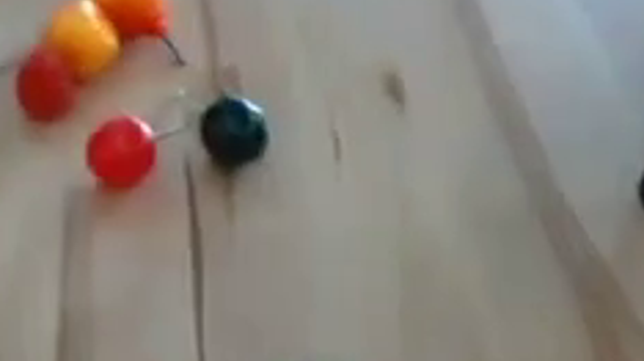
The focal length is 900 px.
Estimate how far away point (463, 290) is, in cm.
28.8
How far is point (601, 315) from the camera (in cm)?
28.1
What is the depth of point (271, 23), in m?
0.381
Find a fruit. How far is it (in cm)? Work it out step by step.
Position in the image: (122, 141)
Endpoints: (121, 117), (121, 188)
Apparent size = 188 - 117 = 71 px
Real size ≈ 2.5 cm
Distance = focal length * real size / apparent size = 900 * 2.5 / 71 = 31.7 cm
